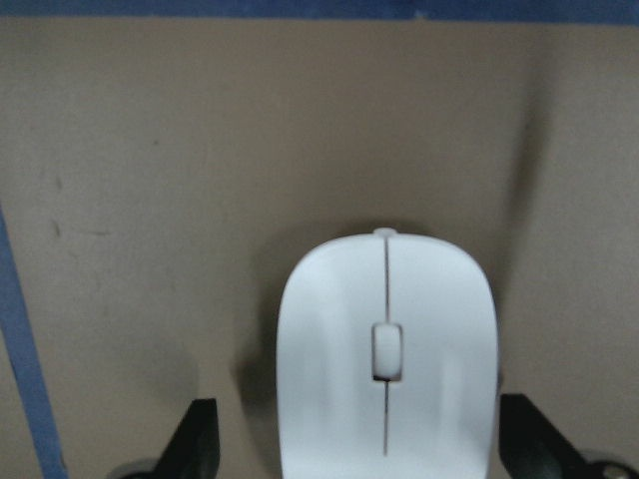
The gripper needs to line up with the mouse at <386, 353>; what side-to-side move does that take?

It's 0.005 m to the right.

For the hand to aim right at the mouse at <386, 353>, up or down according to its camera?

Needs to go up.

